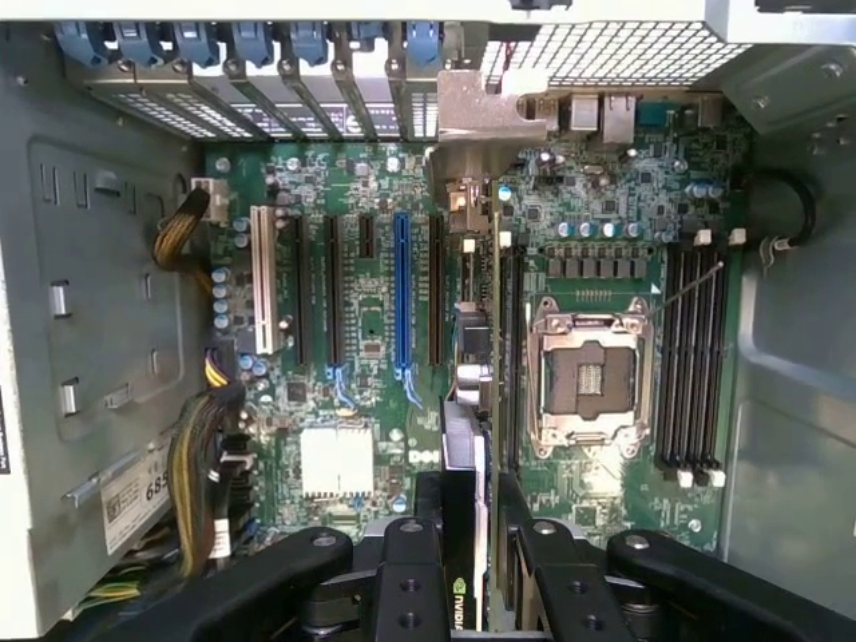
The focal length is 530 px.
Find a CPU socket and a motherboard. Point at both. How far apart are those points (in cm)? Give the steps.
CPU socket: at (590, 360), depth ≈ 32.4 cm
Motherboard: at (349, 277), depth ≈ 31.6 cm
Difference in the image plane ≈ 15.5 cm
Depth difference = 32.4 - 31.6 = 0.8 cm
Distance = √(difference in the image plane² + depth difference²) = √(15.5² + 0.8²) = 15.5 cm
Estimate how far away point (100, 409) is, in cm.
22.3
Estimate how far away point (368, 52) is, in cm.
19.7
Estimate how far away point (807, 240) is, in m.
0.274
